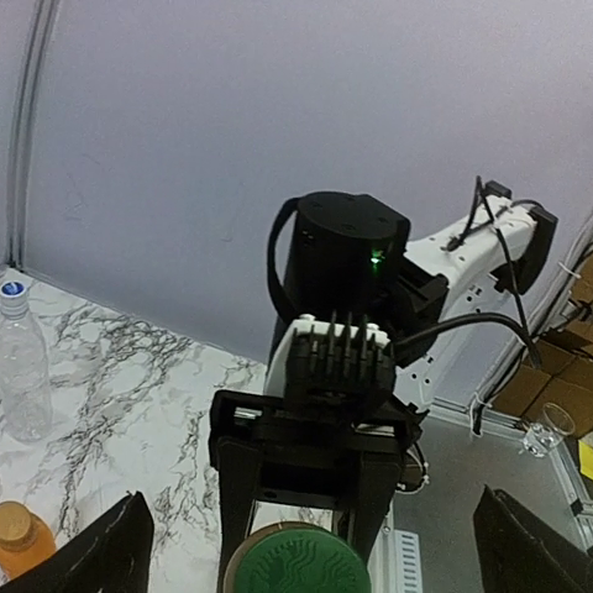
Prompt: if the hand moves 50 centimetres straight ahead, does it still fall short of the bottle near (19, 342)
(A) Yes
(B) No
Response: (B)

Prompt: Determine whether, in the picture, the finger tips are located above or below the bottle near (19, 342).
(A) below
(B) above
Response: (A)

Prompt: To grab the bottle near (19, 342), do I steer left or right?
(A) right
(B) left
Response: (B)

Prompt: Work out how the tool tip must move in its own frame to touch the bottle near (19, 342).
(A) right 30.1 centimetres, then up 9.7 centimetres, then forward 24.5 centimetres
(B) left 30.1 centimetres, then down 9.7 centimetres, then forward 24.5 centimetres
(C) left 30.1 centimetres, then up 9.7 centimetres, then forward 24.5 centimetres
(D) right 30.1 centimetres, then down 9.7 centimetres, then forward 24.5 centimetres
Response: (B)

